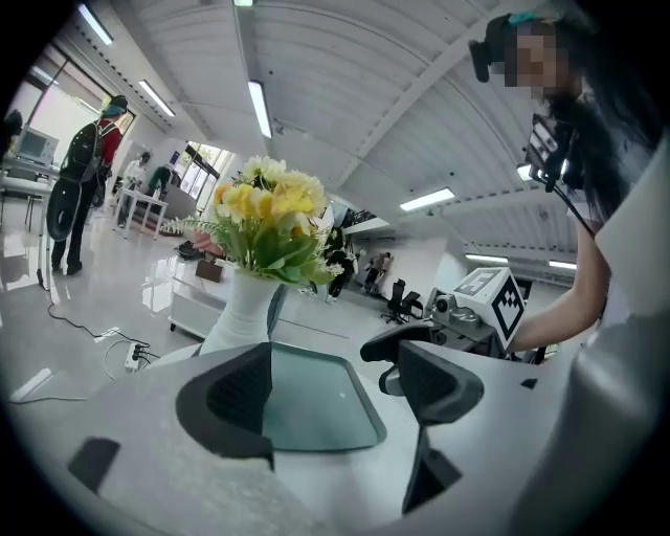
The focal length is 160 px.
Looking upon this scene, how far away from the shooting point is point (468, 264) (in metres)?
4.11

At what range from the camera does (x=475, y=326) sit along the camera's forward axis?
0.419ft

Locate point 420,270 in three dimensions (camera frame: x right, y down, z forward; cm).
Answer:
(247.9, 11.5, 428.2)

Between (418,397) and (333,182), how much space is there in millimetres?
4250

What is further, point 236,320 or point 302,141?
point 302,141

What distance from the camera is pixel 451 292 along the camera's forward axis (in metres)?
0.19

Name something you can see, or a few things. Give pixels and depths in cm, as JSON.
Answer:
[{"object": "tray", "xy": [319, 403], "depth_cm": 23.2}]

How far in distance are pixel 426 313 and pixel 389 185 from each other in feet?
10.88

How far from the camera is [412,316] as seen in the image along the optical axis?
3898 mm

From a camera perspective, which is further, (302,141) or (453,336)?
(302,141)

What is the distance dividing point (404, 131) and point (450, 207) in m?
1.84

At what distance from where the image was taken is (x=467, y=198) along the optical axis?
2.19 metres

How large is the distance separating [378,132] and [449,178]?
1348mm

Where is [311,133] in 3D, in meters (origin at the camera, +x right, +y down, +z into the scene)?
(-0.416, -2.345, 2.279)

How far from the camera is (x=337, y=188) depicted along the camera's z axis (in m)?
3.76

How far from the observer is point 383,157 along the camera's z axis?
7.526ft

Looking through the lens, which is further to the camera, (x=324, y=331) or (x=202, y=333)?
(x=324, y=331)

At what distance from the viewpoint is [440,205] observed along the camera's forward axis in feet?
9.24
